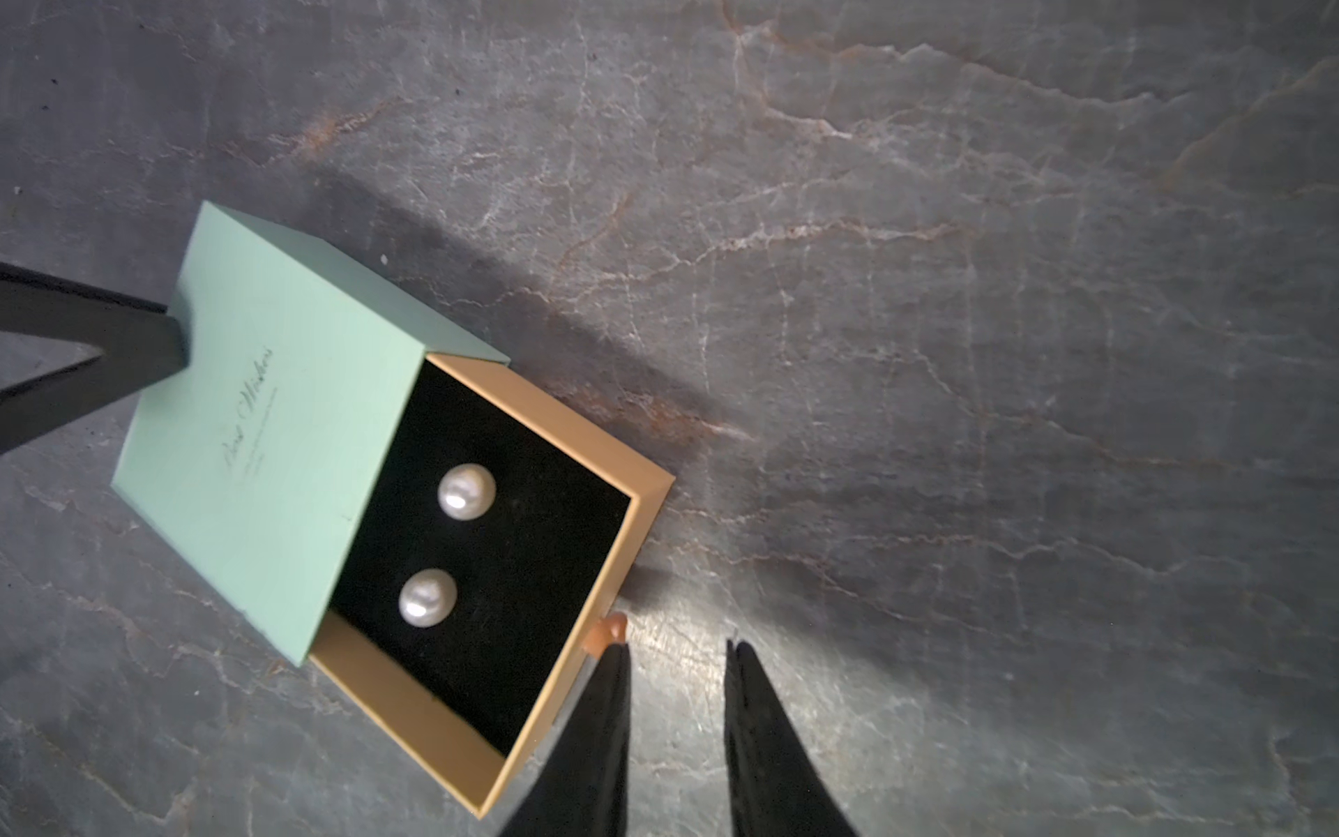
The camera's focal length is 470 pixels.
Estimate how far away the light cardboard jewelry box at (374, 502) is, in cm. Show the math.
Physical size ~ 13.6 cm
Edges: (188, 367), (582, 652)
Apparent size = sqrt((582 - 188)**2 + (652 - 367)**2) = 486 px
Depth = focal length * physical size / apparent size = 470 * 13.6 / 486 = 13.2 cm
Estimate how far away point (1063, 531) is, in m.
0.11
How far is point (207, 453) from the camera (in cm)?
13.4
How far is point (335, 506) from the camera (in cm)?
12.0
